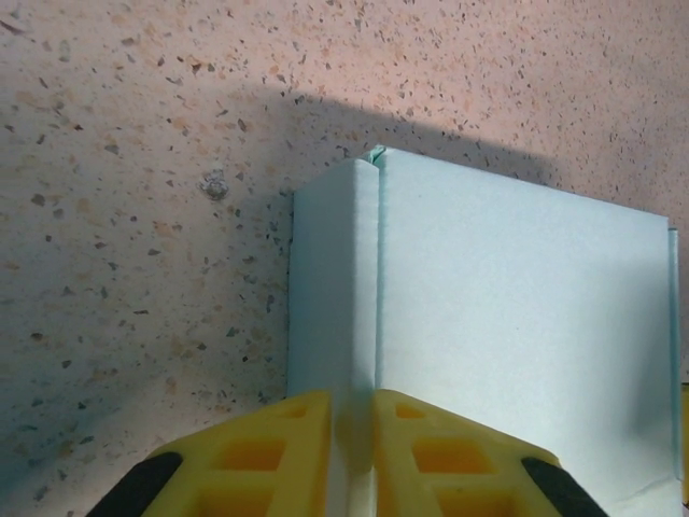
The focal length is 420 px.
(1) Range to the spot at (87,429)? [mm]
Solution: Approx. 95 millimetres
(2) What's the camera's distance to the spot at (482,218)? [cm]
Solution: Approx. 11.2 centimetres
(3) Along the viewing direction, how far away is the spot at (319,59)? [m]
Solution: Approx. 0.136 metres
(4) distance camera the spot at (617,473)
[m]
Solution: Approx. 0.140 metres
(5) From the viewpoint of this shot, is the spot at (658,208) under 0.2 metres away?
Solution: No
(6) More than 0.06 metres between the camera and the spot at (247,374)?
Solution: Yes
